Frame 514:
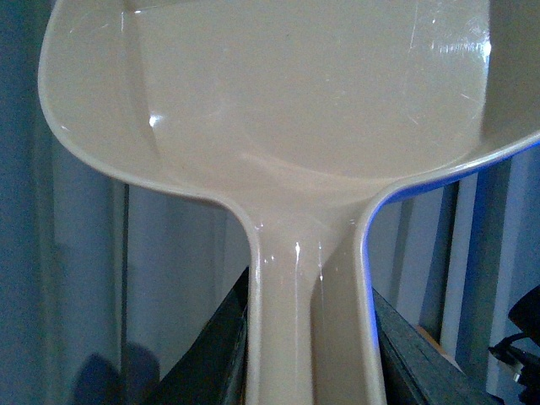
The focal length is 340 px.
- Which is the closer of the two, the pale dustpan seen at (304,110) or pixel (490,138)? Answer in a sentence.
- Of pixel (490,138) and the pale dustpan seen at (304,110), the one nearer the lens is pixel (490,138).
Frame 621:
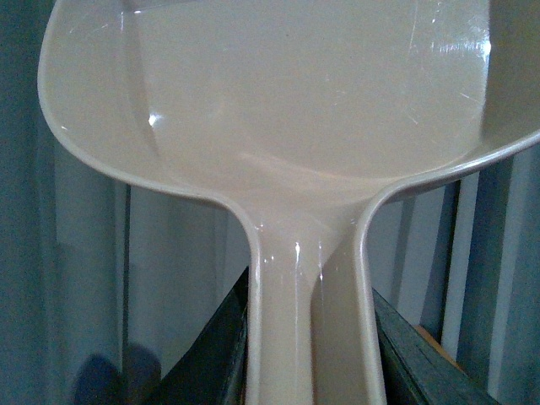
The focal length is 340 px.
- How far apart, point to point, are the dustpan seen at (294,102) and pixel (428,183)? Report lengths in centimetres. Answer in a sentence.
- distance from the dustpan seen at (294,102) to pixel (428,183) is roughly 10.3 centimeters
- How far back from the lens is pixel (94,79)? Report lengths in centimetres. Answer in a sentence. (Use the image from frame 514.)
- Measured from the camera, pixel (94,79) is 17.1 centimeters away.
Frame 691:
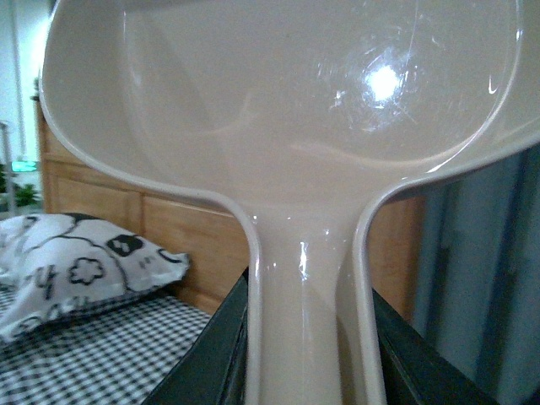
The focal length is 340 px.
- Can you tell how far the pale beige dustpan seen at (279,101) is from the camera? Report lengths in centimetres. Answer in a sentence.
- From the viewpoint of this photo, the pale beige dustpan seen at (279,101) is 16.8 centimeters away.
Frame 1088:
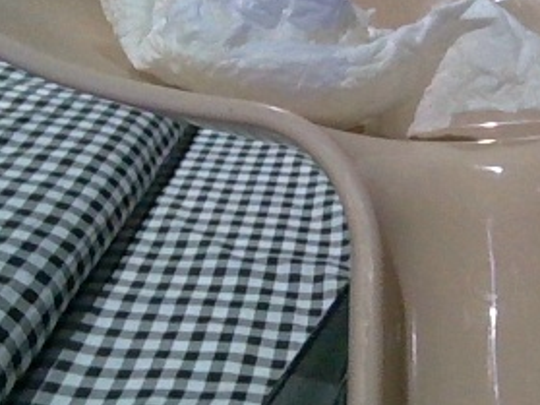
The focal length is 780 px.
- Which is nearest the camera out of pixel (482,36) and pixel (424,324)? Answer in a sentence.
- Of pixel (482,36) and pixel (424,324), the camera is closer to pixel (424,324).
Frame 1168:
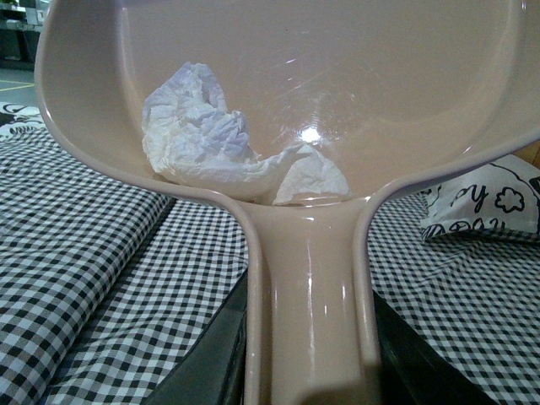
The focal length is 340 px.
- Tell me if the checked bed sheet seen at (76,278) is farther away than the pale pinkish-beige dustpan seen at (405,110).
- Yep
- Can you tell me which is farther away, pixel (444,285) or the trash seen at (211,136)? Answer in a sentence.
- Between pixel (444,285) and the trash seen at (211,136), the greater distance from the camera belongs to pixel (444,285).
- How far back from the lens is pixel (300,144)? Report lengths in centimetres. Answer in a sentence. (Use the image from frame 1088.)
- From the lens, pixel (300,144) is about 8.6 centimeters away.
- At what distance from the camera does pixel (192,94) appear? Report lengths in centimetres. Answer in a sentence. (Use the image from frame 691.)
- The distance between the camera and pixel (192,94) comes out to 18.0 centimeters.
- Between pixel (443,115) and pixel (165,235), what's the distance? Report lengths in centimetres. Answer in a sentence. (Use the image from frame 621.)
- The 3D distance between pixel (443,115) and pixel (165,235) comes to 56.4 centimeters.
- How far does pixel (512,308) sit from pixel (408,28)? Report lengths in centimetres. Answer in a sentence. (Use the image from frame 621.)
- The distance from pixel (408,28) to pixel (512,308) is 72.4 centimeters.
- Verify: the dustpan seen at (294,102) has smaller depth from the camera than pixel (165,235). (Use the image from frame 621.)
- Yep
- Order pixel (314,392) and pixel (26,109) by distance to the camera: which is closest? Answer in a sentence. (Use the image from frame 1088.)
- For pixel (314,392) versus pixel (26,109), closer to the camera is pixel (314,392).
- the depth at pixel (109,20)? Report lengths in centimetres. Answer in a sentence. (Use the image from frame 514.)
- The camera sees pixel (109,20) at a depth of 18.6 centimeters.
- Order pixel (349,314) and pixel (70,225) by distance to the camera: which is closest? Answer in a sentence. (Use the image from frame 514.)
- Looking at pixel (349,314) and pixel (70,225), what sits nearer the lens is pixel (349,314).
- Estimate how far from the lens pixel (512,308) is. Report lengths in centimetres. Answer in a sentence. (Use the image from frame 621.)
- The depth of pixel (512,308) is 67.5 centimeters.
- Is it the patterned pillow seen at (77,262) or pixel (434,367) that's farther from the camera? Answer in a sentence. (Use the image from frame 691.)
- Of the two, the patterned pillow seen at (77,262) and pixel (434,367), the farther is the patterned pillow seen at (77,262).
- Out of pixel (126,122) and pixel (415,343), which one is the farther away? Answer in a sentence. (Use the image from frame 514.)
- Ranking pixel (126,122) and pixel (415,343) by depth, the farther comes out as pixel (126,122).
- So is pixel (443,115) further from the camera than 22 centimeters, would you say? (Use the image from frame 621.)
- Nope
